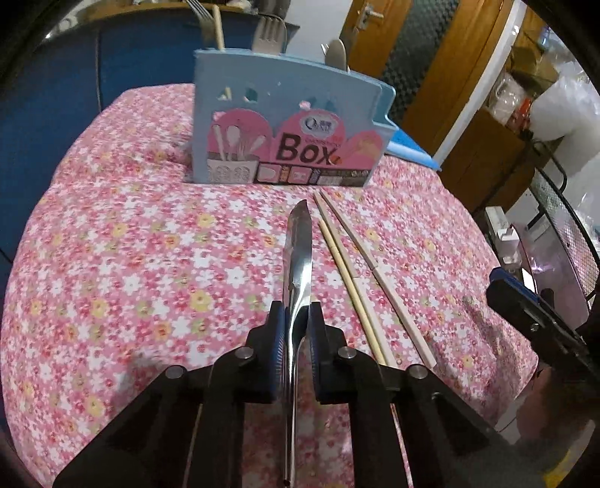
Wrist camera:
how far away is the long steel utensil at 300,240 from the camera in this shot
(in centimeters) 14.3cm
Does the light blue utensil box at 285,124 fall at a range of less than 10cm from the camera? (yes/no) no
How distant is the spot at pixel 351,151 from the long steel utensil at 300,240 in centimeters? 11.0cm
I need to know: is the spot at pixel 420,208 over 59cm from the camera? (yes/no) no
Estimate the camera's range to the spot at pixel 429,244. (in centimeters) 21.0cm
